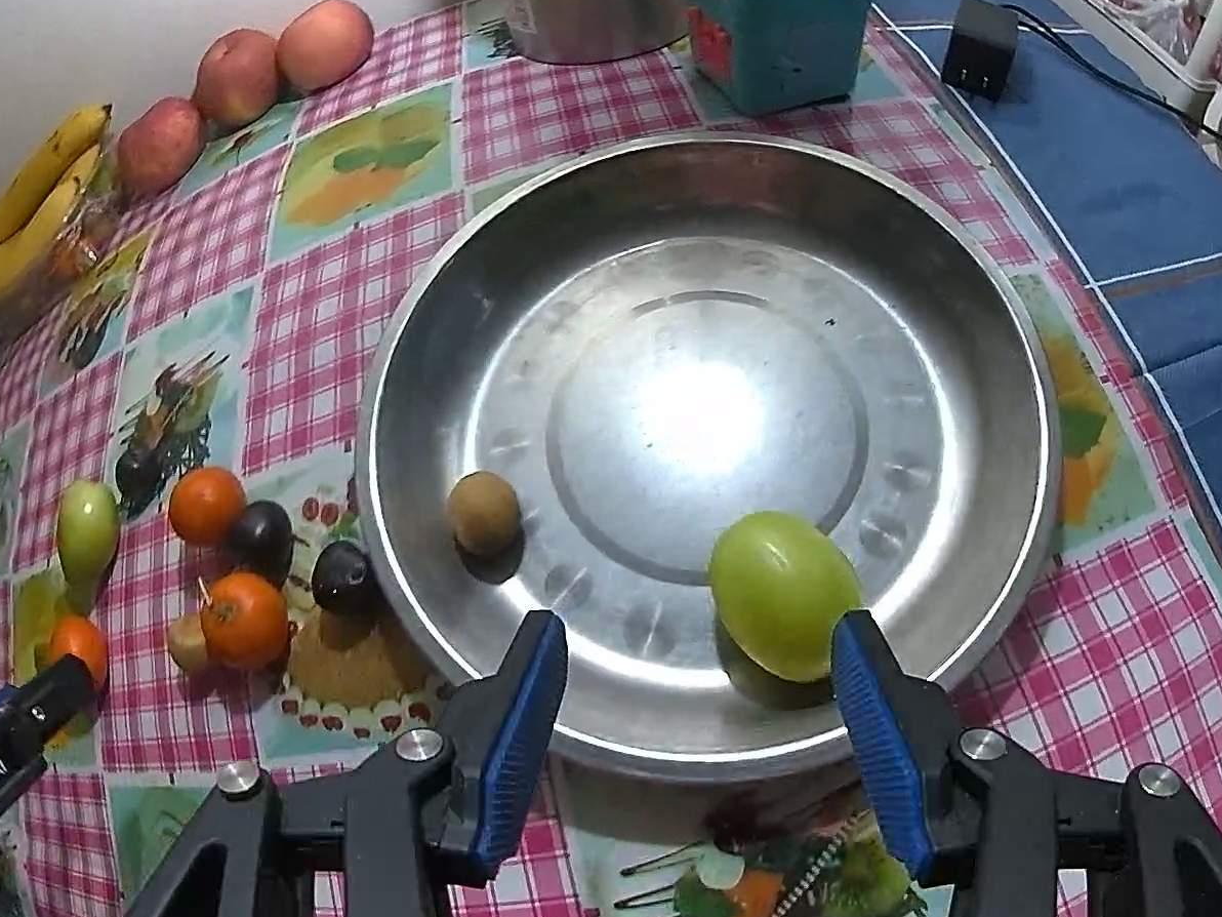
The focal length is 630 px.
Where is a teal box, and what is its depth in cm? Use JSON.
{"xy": [774, 21], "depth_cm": 22.9}
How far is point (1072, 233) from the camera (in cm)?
25.1
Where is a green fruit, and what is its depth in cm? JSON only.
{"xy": [785, 585], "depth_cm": 16.6}
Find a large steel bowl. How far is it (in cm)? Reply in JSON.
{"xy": [683, 334], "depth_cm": 23.8}
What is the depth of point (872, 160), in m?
0.271
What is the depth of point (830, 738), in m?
0.152
